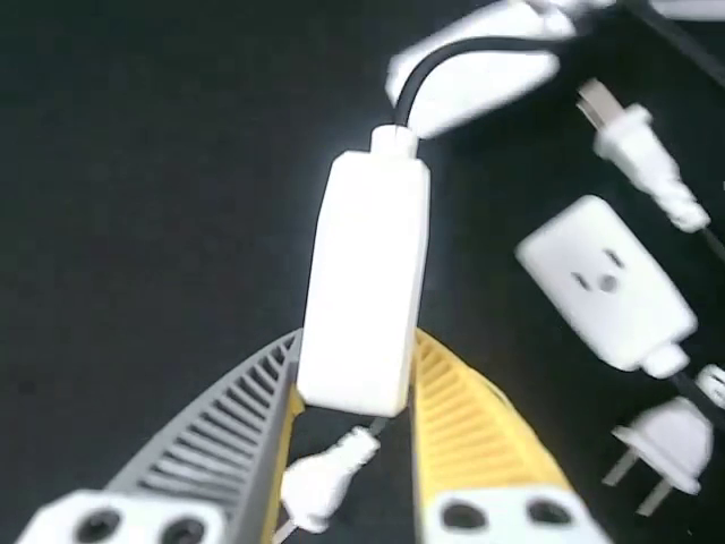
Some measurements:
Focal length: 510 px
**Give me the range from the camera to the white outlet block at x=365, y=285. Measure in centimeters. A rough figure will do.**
11 centimeters.

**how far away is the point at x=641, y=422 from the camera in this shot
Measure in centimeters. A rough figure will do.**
17 centimeters.

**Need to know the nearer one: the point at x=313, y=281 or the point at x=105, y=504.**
The point at x=105, y=504.

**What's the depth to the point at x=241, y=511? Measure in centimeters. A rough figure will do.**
7 centimeters.

